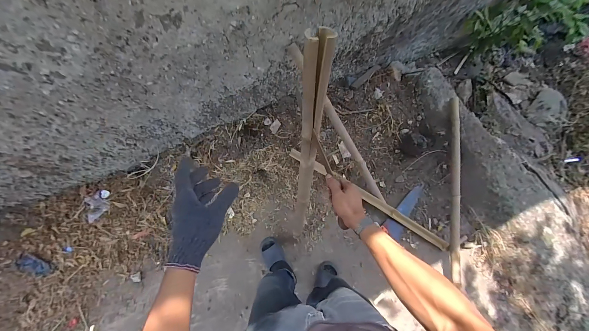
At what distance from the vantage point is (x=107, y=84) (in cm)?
93.2

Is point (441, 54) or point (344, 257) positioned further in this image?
point (441, 54)

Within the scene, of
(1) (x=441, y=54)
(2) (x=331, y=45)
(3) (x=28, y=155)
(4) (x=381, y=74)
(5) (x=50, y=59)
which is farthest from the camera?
(1) (x=441, y=54)

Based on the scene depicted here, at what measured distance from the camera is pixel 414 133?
1.601 meters

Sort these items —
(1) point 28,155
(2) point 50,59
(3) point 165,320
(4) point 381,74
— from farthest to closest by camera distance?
1. (4) point 381,74
2. (1) point 28,155
3. (2) point 50,59
4. (3) point 165,320

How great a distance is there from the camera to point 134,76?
0.947 metres

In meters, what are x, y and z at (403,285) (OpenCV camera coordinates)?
(0.196, 0.217, 0.457)

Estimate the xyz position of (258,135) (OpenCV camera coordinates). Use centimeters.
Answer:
(-22.3, -18.8, 157.5)

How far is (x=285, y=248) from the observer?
4.657ft

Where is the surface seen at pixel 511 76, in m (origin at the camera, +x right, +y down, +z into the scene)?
(1.865, -0.760, 2.170)

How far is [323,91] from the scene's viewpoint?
1.927 feet

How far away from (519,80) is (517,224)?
1.470 m

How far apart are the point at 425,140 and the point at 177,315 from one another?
1560 mm

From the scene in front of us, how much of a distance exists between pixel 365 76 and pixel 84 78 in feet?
4.855

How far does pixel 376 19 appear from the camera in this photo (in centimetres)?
131.8

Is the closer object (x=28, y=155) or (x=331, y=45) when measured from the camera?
(x=331, y=45)

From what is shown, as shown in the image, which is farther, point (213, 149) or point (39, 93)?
point (213, 149)

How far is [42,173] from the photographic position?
122.2cm

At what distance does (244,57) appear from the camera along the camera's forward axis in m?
1.132

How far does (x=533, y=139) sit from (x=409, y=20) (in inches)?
48.75

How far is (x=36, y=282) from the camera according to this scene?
1.340 meters

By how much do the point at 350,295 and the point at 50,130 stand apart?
1.253 metres

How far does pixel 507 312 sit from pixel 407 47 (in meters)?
1.707
